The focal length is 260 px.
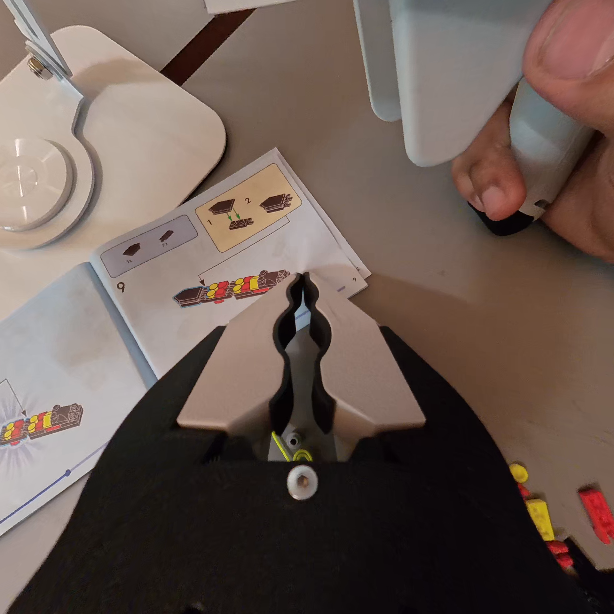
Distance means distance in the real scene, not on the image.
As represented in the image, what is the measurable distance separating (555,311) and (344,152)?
154mm

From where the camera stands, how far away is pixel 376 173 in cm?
16.1

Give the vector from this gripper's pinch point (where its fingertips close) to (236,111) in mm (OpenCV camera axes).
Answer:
(-47, -117, 20)

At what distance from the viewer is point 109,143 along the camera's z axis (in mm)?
170

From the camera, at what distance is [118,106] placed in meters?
0.174

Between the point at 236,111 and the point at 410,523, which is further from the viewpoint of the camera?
the point at 236,111

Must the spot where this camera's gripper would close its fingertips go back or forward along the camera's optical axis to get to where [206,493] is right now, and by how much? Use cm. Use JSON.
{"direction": "back", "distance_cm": 10.4}

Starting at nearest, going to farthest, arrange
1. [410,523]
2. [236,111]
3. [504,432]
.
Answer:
1. [410,523]
2. [504,432]
3. [236,111]

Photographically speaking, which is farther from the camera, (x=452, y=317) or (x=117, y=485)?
(x=452, y=317)

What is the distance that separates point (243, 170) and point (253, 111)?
0.146ft

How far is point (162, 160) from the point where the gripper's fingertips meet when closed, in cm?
12.3

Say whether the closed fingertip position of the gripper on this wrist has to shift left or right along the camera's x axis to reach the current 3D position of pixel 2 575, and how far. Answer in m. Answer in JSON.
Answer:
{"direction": "left", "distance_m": 0.162}

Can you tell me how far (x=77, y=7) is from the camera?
19.3cm

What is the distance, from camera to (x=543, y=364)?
13.8 cm

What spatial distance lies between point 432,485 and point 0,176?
0.268 metres

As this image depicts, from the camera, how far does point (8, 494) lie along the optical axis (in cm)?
14.2

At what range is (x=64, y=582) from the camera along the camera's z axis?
4.0 centimetres

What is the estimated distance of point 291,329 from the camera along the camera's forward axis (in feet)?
0.345

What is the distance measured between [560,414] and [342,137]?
200 millimetres

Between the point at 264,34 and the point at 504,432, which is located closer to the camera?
the point at 504,432

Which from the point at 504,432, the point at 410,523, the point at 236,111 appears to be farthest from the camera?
the point at 236,111

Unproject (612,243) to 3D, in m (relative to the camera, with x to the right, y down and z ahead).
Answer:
(0.135, -0.028, 0.114)

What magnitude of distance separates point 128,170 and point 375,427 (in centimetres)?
20.5

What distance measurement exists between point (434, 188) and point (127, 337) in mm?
205

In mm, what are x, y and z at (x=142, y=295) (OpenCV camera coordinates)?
(-97, -7, 153)

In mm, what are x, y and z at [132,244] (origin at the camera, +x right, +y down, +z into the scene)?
(-107, -38, 158)

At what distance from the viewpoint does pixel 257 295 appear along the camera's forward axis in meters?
0.153
